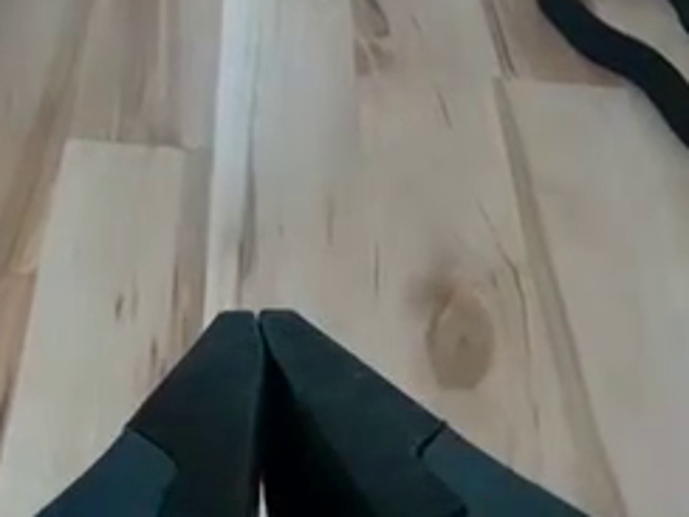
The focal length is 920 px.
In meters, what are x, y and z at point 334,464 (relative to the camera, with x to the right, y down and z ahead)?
(-0.001, 0.016, 0.073)

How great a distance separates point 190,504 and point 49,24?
0.852 ft

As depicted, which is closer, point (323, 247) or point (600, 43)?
point (323, 247)

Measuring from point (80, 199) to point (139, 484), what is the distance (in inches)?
7.72

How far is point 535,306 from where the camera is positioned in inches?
10.02

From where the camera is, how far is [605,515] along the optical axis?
0.731 ft

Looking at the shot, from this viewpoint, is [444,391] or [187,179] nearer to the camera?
[444,391]

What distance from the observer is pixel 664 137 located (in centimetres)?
30.4

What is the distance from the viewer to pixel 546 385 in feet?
0.79

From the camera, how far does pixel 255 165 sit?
0.27 m

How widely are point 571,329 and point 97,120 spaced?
0.14 metres

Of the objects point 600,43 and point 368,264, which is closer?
point 368,264

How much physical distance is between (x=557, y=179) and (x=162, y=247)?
120 millimetres

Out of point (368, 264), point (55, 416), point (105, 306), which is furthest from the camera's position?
point (368, 264)

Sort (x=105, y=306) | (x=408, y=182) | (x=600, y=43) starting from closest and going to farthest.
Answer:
(x=105, y=306)
(x=408, y=182)
(x=600, y=43)

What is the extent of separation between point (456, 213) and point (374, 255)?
30 mm

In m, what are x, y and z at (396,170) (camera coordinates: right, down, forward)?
(0.014, -0.026, 0.275)

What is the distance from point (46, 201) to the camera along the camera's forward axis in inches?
9.65

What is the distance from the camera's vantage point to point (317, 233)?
0.839 ft

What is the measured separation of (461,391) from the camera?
0.770 feet

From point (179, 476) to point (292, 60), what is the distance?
0.24 m

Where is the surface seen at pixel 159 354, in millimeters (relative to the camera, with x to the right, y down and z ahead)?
(-46, 24, 224)

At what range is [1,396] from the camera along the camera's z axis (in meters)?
0.21
